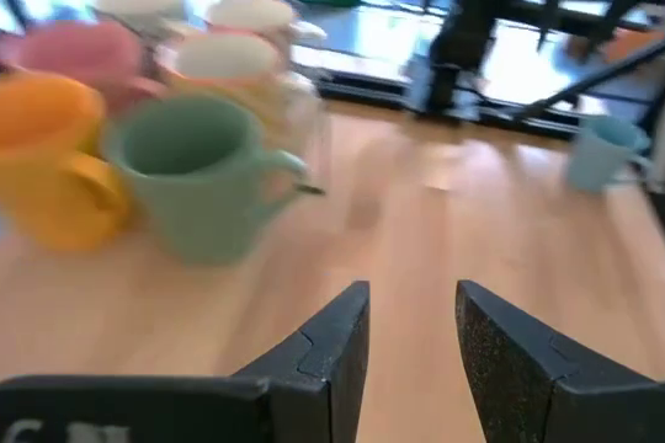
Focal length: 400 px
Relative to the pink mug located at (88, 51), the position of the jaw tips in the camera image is lower.
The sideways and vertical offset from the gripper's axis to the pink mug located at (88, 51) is 23.8cm left and 7.9cm up.
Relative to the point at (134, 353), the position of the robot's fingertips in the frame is higher.
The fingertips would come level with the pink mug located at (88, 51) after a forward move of 24.4cm.
